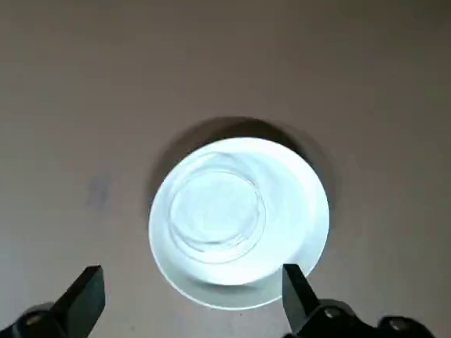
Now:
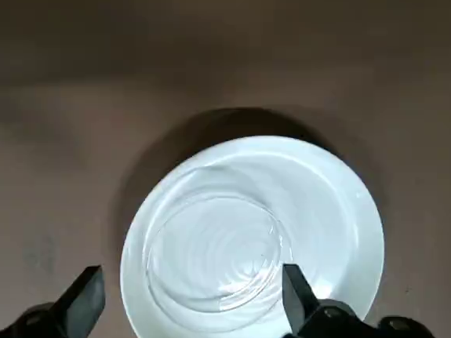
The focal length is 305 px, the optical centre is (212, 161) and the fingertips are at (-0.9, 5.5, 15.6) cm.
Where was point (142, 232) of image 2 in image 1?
[169, 187]
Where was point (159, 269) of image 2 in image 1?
[175, 217]
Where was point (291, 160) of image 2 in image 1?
[276, 158]
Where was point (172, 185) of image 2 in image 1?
[195, 160]
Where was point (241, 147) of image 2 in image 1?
[244, 143]
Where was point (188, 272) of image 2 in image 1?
[194, 222]
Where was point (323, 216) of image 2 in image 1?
[291, 200]
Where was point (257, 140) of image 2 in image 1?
[255, 141]
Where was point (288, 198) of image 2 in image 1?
[270, 183]
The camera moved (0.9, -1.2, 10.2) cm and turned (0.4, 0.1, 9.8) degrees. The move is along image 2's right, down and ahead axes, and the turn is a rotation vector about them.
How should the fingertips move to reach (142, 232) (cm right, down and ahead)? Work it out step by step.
In image 1: (169, 187)
Lens distortion: small
Corrected for the turn = (169, 187) rotated by (-0.4, -0.1, -9.8) degrees = (174, 196)
Parallax in y = 196 - 232 = -36 px
Pixels from centre = 196 - 161 = 35 px
Depth = (focal length * move down - pixels from centre * move ahead) / parallax = (305 * (-1.2) - 35 * 10.2) / (-36) = (-366 - 357) / (-36) = -723 / (-36) = 20.1 cm
Right of the camera = (x - centre x) * depth / focal length = (142 - 212) * 20.1 / 305 = -4.6 cm
Down from the camera = (y - centre y) * depth / focal length = (232 - 161) * 20.1 / 305 = 4.7 cm
From the fingertips = (right, down, depth) - fingertips = (-4.6, 4.7, 20.1) - (-0.9, 5.5, 15.6) = (-3.7, -0.8, 4.5) cm
Is that point where the fingertips would close? no
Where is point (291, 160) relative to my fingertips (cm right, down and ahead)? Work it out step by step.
In image 1: (276, 158)
Lens distortion: small
Corrected for the turn = (276, 158) rotated by (-0.4, -0.1, -9.8) degrees = (274, 149)
Parallax in x = 274 - 291 = -17 px
Pixels from centre = 274 - 212 = 62 px
Depth = (focal length * move right - pixels from centre * move ahead) / parallax = (305 * 0.9 - 62 * 10.2) / (-17) = (274.5 - 632.4) / (-17) = -357.9 / (-17) = 21.1 cm
Right of the camera = (x - centre x) * depth / focal length = (291 - 212) * 21.1 / 305 = 5.5 cm
Down from the camera = (y - centre y) * depth / focal length = (160 - 161) * 21.1 / 305 = -0.1 cm
From the fingertips = (right, down, depth) - fingertips = (5.5, -0.1, 21.1) - (-0.9, 5.5, 15.6) = (6.4, -5.6, 5.5) cm
Is that point where the fingertips would close? no
